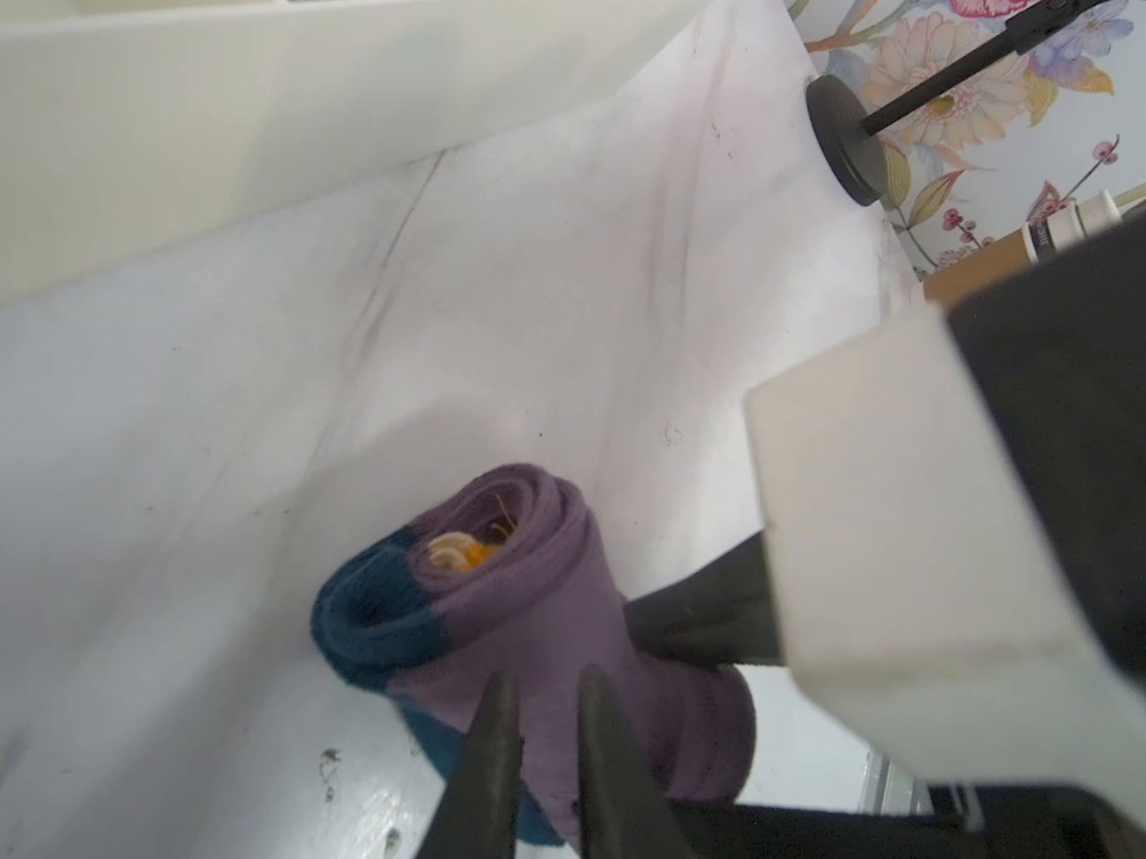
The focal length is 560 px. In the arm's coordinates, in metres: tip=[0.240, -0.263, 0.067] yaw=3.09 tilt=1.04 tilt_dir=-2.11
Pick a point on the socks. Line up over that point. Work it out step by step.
Socks: at (519, 615)
Going straight down, the gripper lands at: (395, 687)
Error right in the picture: about 0.001 m
Error up in the picture: about 0.014 m
Picture right, in the arm's axes = (cos(yaw), sin(yaw)) = (cos(3.09), sin(3.09)) = (-0.999, 0.052)
Picture up, in the arm's axes = (-sin(yaw), cos(yaw)) = (-0.052, -0.999)
Move = error right * picture right + error up * picture up = 0.001 * (-0.999, 0.052) + 0.014 * (-0.052, -0.999) = (-0.002, -0.014) m
Target = tip + move = (0.240, -0.263) + (-0.002, -0.014) = (0.238, -0.277) m
Distance to move = sqrt((-0.002)^2 + (-0.014)^2) = 0.014 m
Lined up to begin with (within 0.02 m)? 0.014 < 0.02, so yes
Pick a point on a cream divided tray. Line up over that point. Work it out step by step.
Cream divided tray: at (195, 116)
Going straight down, the gripper lands at: (395, 687)
Error right in the picture: about -0.069 m
Error up in the picture: about 0.088 m
Picture right, in the arm's axes = (cos(yaw), sin(yaw)) = (cos(3.09), sin(3.09)) = (-0.999, 0.052)
Picture up, in the arm's axes = (-sin(yaw), cos(yaw)) = (-0.052, -0.999)
Move = error right * picture right + error up * picture up = -0.069 * (-0.999, 0.052) + 0.088 * (-0.052, -0.999) = (0.064, -0.091) m
Target = tip + move = (0.240, -0.263) + (0.064, -0.091) = (0.304, -0.354) m
Distance to move = sqrt(0.064^2 + (-0.091)^2) = 0.111 m
Lined up to begin with (within 0.02 m)? 0.111 >= 0.02, so no
